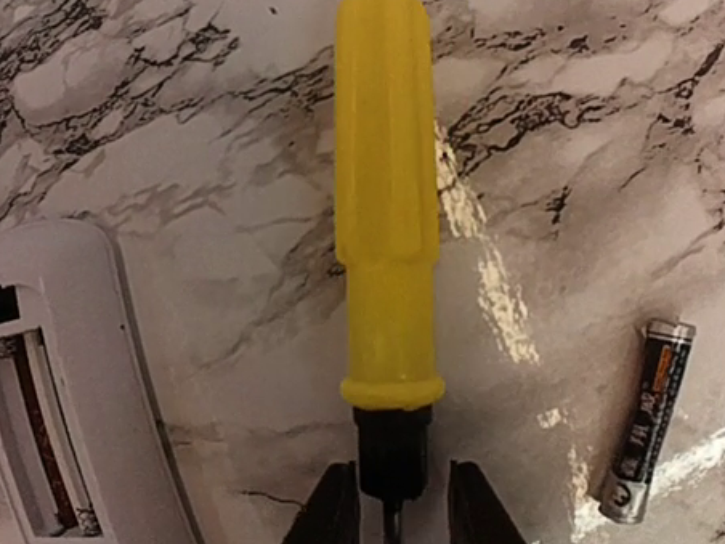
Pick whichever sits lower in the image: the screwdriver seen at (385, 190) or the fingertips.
the fingertips

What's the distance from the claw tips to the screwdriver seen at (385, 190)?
5.6 centimetres

